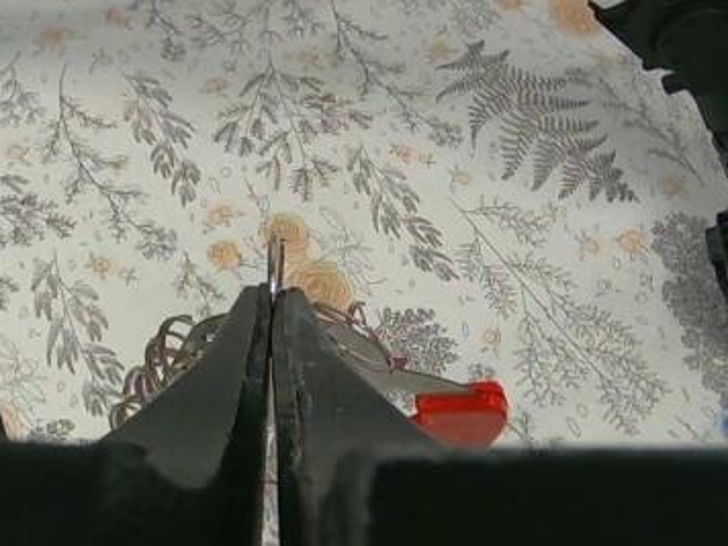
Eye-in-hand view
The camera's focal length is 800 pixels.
Prompt: What's the range from the camera to pixel [31, 99]? (in inches) Leave out the unit.
Response: 18.9

Prompt: Estimate the true distance between pixel [688, 309] and pixel [315, 3]. (in inches) Leave out the unit.
Response: 12.5

Prompt: What distance separates pixel [688, 309] from the camera? (in inches) Leave out the unit.
Response: 19.8

Prompt: How far is pixel [338, 17] to pixel [681, 256]? (in inches) Leave out the unit.
Response: 10.9

